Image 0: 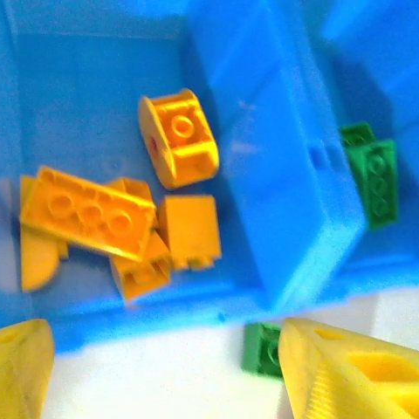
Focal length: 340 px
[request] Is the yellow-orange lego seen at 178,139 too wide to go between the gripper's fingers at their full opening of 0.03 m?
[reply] yes
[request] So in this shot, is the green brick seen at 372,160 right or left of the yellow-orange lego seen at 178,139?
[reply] right
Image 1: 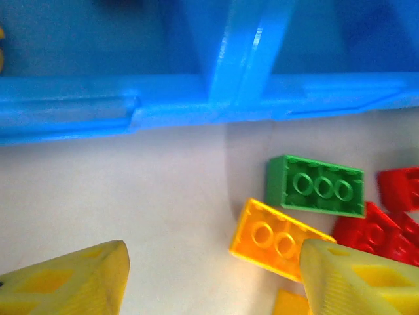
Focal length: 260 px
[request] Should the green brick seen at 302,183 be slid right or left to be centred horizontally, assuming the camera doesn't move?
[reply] left
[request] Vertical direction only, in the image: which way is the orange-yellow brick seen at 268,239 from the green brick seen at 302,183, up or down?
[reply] down
